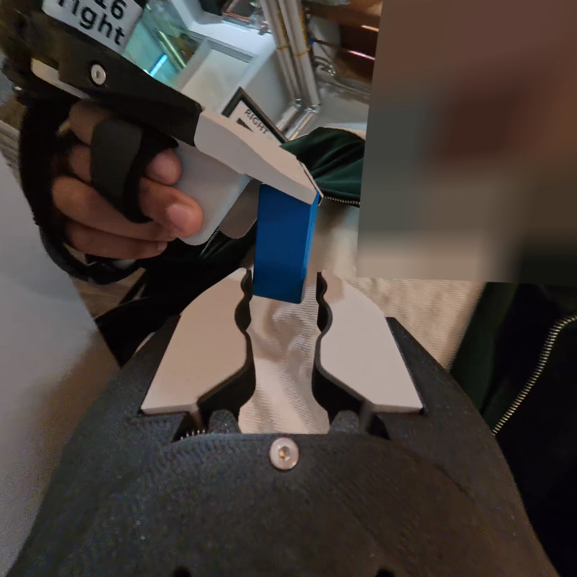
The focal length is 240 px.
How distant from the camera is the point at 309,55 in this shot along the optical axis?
234.2 cm

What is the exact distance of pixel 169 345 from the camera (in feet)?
0.262

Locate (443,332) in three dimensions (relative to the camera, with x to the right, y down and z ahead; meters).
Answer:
(0.134, 0.038, 0.209)

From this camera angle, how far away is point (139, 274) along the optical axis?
34.1 cm

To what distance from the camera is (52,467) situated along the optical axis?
105 millimetres

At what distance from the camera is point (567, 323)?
0.175 m

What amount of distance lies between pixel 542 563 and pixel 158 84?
0.158 m

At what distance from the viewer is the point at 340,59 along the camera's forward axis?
9.345ft

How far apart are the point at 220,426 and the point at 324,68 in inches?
154.21

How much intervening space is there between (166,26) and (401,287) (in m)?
6.367

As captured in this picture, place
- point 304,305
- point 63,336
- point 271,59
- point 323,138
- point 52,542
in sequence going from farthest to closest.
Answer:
point 271,59
point 323,138
point 304,305
point 63,336
point 52,542

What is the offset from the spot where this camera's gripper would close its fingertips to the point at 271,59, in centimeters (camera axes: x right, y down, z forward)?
(-18.5, -249.4, 250.8)

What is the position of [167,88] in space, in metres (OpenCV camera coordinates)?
(-0.045, -0.074, 0.089)

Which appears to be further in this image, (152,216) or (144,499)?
(152,216)

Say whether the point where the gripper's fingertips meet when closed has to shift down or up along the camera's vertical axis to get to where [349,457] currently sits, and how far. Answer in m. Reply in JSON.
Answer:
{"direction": "down", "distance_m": 0.044}

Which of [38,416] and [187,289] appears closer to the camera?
[38,416]

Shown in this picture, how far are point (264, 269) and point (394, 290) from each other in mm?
146

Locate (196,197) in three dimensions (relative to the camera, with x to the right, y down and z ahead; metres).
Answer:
(-0.043, -0.043, 0.114)

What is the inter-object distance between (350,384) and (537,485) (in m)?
0.222

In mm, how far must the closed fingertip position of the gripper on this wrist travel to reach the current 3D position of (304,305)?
86

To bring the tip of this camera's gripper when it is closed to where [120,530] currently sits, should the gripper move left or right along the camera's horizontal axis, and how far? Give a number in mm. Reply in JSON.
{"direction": "left", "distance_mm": 27}

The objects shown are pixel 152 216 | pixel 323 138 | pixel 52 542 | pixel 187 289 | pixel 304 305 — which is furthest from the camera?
pixel 187 289

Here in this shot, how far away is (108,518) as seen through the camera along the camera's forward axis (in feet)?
0.137

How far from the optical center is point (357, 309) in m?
0.095

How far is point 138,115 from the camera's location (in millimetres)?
96

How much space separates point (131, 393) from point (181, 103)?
102 millimetres

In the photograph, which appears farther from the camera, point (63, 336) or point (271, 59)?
point (271, 59)
